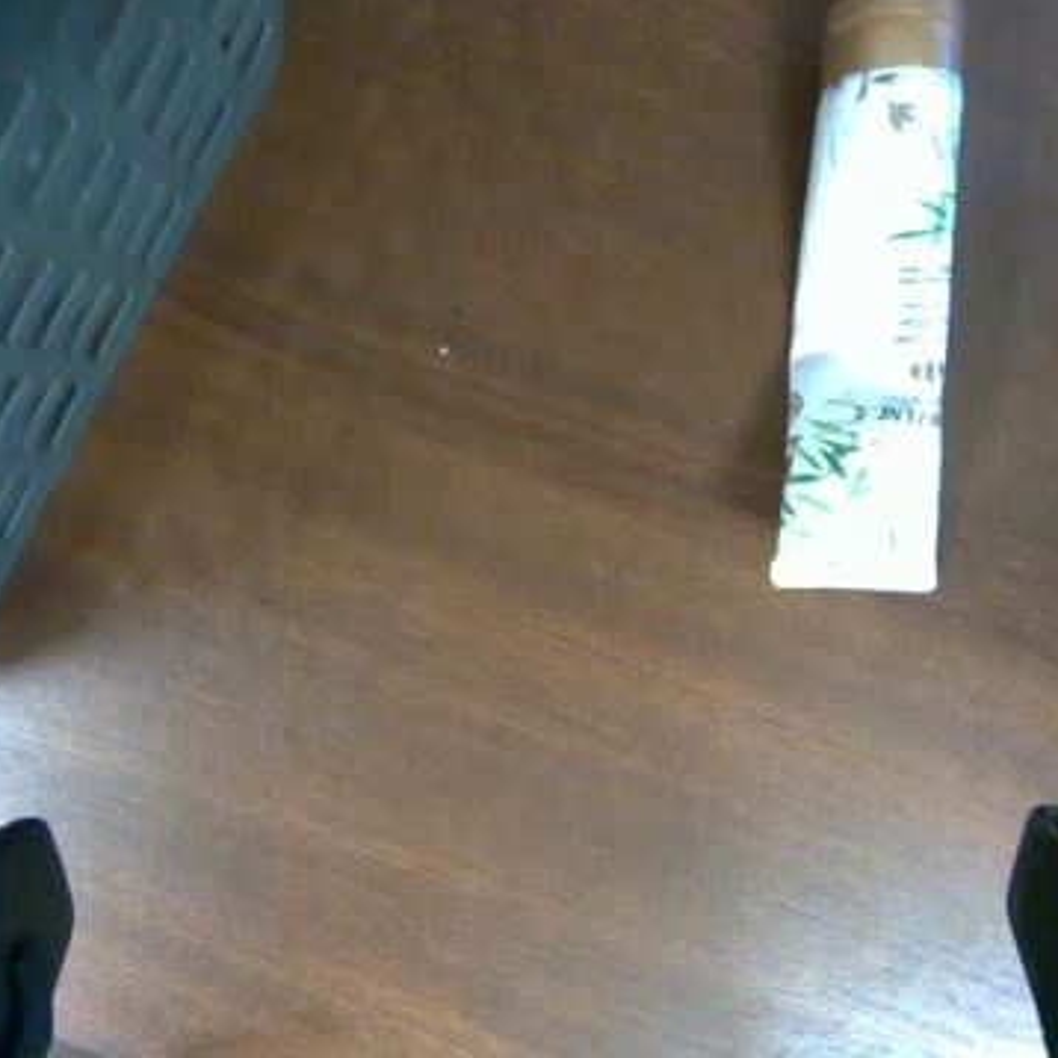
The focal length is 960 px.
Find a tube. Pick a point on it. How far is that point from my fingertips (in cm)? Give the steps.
Where the fingertips would meet: at (538, 868), depth ~ 9.5 cm
Tube: at (882, 196), depth ~ 32.9 cm
Ahead = object depth - fingertip depth = 32.9 - 9.5 = 23.4 cm
Right of the fingertips ~ 11.6 cm
Down from the fingertips ~ -14.8 cm
Total distance = sqrt(ahead**2 + right**2 + down**2) = sqrt(23.4**2 + 11.6**2 + (-14.8)**2) = 30.0 cm
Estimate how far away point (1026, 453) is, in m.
0.38
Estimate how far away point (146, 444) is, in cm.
37.8
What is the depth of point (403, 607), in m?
0.38
